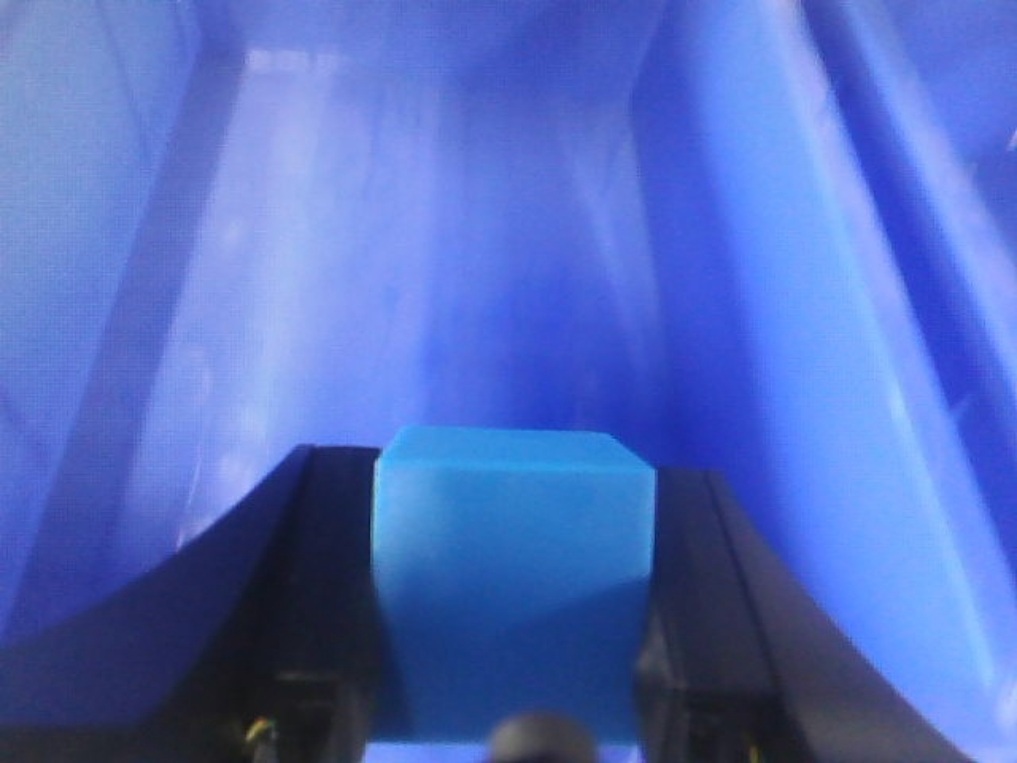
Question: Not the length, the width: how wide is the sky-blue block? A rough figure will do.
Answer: ~3 cm

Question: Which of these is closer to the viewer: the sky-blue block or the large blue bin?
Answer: the sky-blue block

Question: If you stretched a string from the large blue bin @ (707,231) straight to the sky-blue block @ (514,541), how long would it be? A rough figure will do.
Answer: ~37 cm

